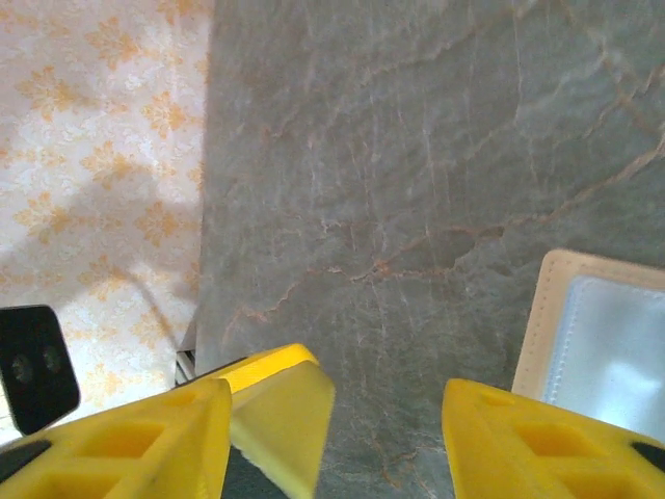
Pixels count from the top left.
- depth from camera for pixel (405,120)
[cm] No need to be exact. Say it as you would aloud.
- nineteen centimetres
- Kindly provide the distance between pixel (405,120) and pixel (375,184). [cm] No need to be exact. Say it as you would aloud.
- four centimetres
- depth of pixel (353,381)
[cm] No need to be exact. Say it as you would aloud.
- twenty-two centimetres
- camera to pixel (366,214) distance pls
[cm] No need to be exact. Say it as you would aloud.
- twenty-one centimetres
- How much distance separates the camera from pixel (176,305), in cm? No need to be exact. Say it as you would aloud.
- fifty-six centimetres
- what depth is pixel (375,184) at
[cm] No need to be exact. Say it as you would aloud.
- twenty-one centimetres
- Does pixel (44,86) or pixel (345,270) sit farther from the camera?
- pixel (44,86)
